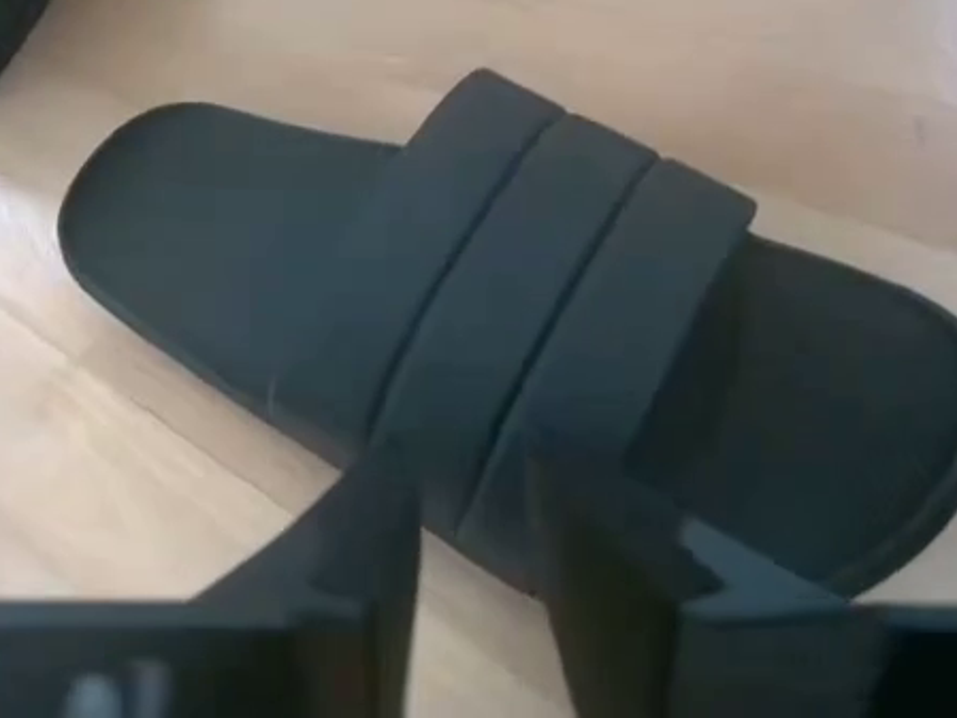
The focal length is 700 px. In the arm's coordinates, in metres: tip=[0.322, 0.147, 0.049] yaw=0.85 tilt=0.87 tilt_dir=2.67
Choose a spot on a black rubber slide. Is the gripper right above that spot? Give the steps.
Black rubber slide: pixel (484, 299)
Where the gripper would land: (509, 483)
Offset right in the picture ≈ -0.001 m
Offset up in the picture ≈ 0.033 m
Picture right, in the arm's axes = (cos(yaw), sin(yaw)) = (cos(0.85), sin(0.85)) = (0.660, 0.751)
Picture up, in the arm's axes = (-sin(yaw), cos(yaw)) = (-0.751, 0.660)
Move = offset right * picture right + offset up * picture up = -0.001 * (0.660, 0.751) + 0.033 * (-0.751, 0.660) = (-0.025, 0.021) m
Goal = tip + move = (0.322, 0.147) + (-0.025, 0.021) = (0.297, 0.168) m
Length of the move = sqrt((-0.025)^2 + 0.021^2) = 0.033 m
Lined up (within 0.02 m)? 0.033 >= 0.02, so no
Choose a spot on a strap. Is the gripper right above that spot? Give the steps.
Strap: pixel (597, 376)
Where the gripper would land: (509, 483)
Offset right in the picture ≈ 0.017 m
Offset up in the picture ≈ 0.018 m
Picture right, in the arm's axes = (cos(yaw), sin(yaw)) = (cos(0.85), sin(0.85)) = (0.660, 0.751)
Picture up, in the arm's axes = (-sin(yaw), cos(yaw)) = (-0.751, 0.660)
Move = offset right * picture right + offset up * picture up = 0.017 * (0.660, 0.751) + 0.018 * (-0.751, 0.660) = (-0.002, 0.025) m
Goal = tip + move = (0.322, 0.147) + (-0.002, 0.025) = (0.320, 0.172) m
Length of the move = sqrt((-0.002)^2 + 0.025^2) = 0.025 m
Lined up (within 0.02 m)? 0.025 >= 0.02, so no
